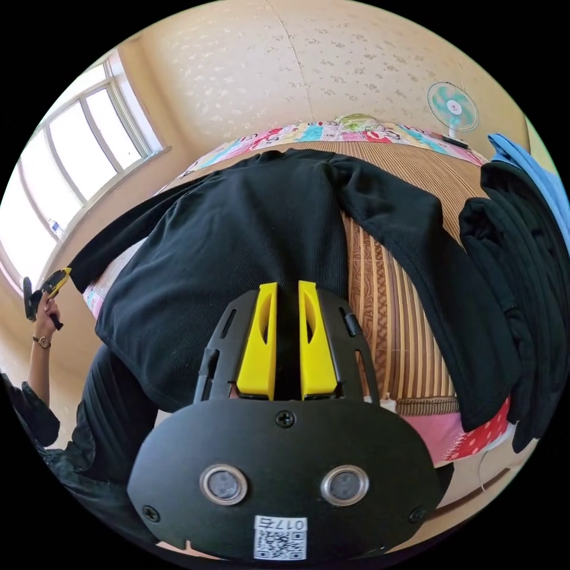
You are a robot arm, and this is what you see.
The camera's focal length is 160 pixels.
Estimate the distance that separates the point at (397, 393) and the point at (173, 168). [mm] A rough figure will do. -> A straight line from the point at (397, 393) to the point at (173, 168) would be 2339mm long.
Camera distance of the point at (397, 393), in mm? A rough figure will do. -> Measured from the camera, the point at (397, 393) is 109mm away.
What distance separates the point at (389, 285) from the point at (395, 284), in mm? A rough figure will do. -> The distance from the point at (389, 285) to the point at (395, 284) is 7mm.
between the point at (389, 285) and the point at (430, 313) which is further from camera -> In this photo, of the point at (389, 285) and the point at (430, 313), the more distant one is the point at (389, 285).
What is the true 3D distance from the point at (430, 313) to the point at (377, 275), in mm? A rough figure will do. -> The segment joining the point at (430, 313) and the point at (377, 275) has a length of 76mm.
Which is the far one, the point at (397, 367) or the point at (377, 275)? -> Of the point at (397, 367) and the point at (377, 275), the more distant from the viewpoint is the point at (377, 275).
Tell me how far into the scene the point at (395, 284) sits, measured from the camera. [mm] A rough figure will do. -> From where the picture was taken, the point at (395, 284) is about 165mm away.
